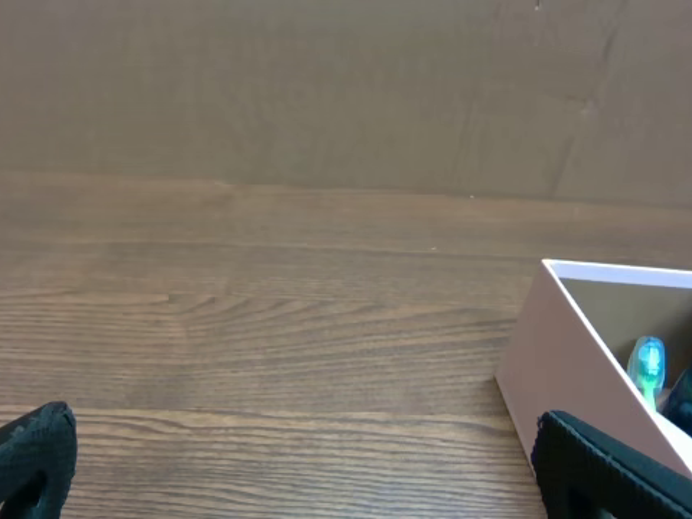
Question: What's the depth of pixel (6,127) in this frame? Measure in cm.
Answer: approx. 53.1 cm

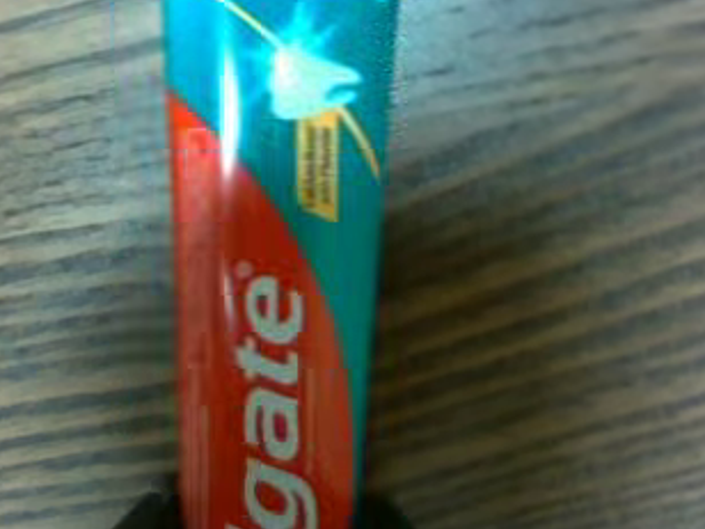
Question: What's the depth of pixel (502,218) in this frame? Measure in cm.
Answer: approx. 9.9 cm

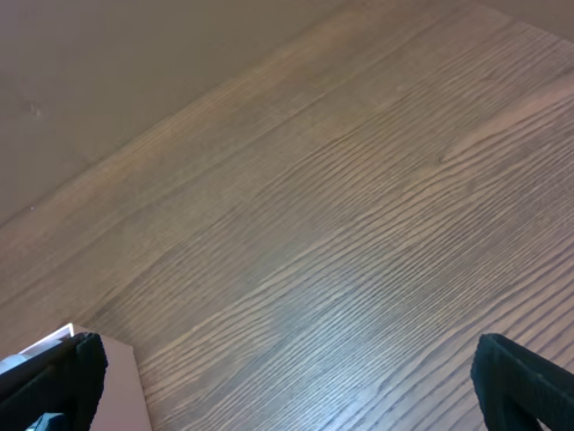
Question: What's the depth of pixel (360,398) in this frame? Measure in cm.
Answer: approx. 37.2 cm

